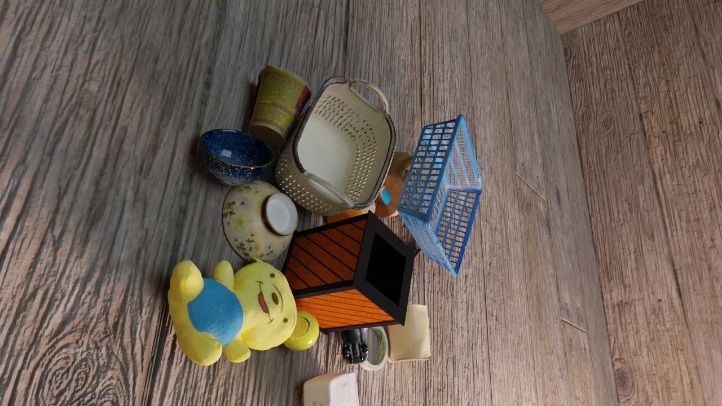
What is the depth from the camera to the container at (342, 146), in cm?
94.1
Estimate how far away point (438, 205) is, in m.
1.133
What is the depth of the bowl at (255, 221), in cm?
85.2
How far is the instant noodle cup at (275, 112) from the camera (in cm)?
91.1
